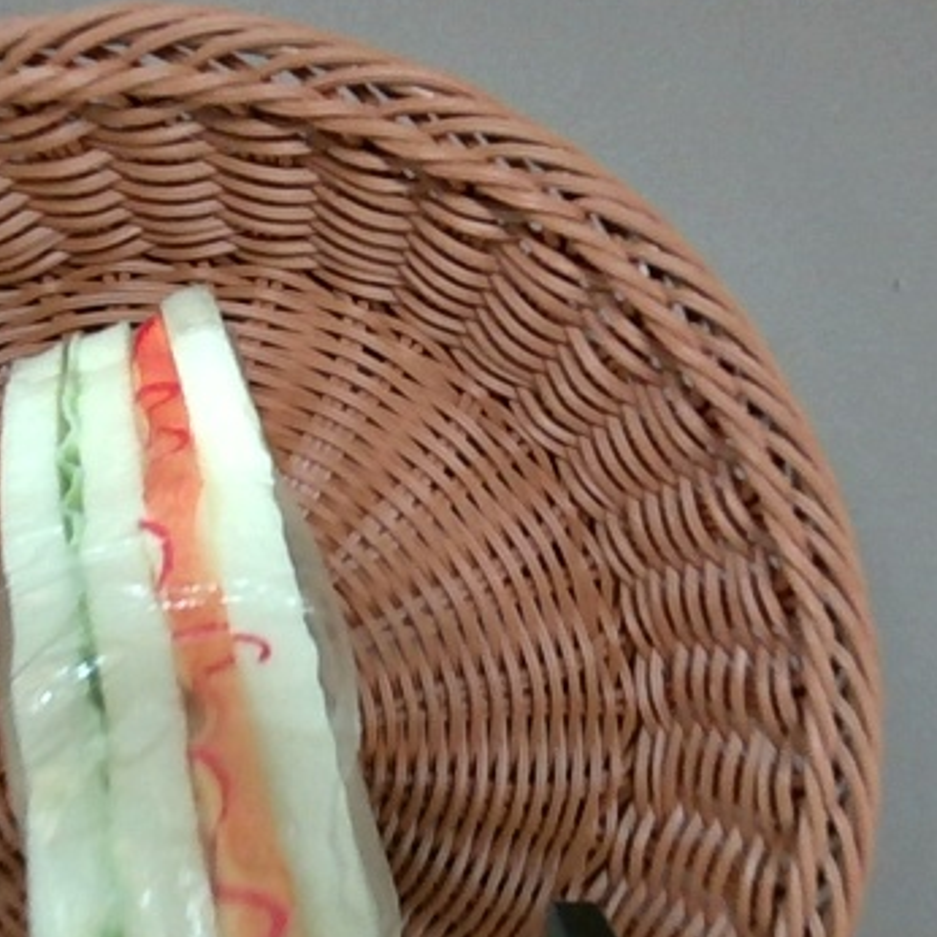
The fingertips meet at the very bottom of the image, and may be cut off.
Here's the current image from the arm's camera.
From the camera's perspective on the wrist, up or down to point at the reddish-brown wicker basket at (x=613, y=488)?
Up

What planar move lines the claw up with the sandwich at (x=182, y=762), no forward motion?
Left by 9 mm, up by 25 mm

right of the claw: the reddish-brown wicker basket at (x=613, y=488)?
Yes

